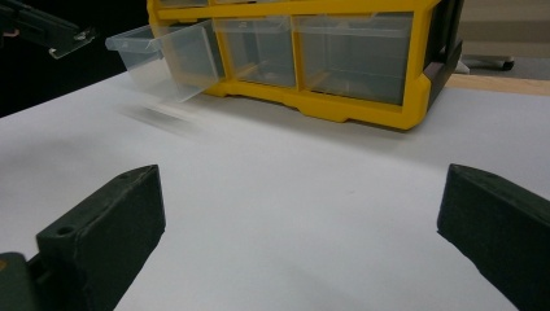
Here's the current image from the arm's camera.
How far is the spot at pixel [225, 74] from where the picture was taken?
399 mm
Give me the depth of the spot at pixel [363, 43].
260 mm
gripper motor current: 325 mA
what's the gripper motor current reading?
325 mA
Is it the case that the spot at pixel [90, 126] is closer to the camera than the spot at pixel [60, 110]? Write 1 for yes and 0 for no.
1
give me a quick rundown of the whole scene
Two dark gripper fingers reach in from the left and right over a mostly bare white surface. Behind them is a yellow storage unit with clear drawers, the left one pulled open. Part of another dark mechanical device shows at the upper left.
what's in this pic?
A wrist or gripper camera view of a white work surface with a yellow-framed unit of clear plastic drawers at the back and dark gripper fingers on either side.
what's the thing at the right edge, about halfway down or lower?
It's a dark gripper finger.
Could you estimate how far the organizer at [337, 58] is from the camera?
284 mm
